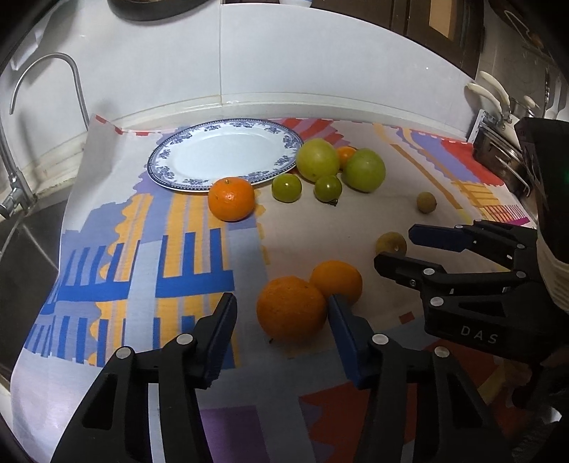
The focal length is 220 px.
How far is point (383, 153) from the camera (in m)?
0.322
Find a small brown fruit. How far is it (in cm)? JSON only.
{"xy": [390, 243], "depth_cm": 15.8}
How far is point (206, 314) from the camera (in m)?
0.135
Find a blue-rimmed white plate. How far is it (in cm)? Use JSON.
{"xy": [160, 162], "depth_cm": 24.5}
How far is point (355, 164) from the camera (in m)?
0.211
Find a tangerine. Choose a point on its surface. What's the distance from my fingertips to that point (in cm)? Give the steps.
Where the fingertips would meet: at (281, 299), depth ≈ 13.1 cm
Tangerine: at (231, 199), depth ≈ 17.4 cm
Forward = object depth − fingertip depth = 17.4 − 13.1 = 4.3 cm
Right of the fingertips ≈ -4.1 cm
Down from the fingertips ≈ -7.0 cm
Distance = √(forward² + right² + down²) = √(4.3² + (-4.1)² + (-7.0)²) = 9.2 cm
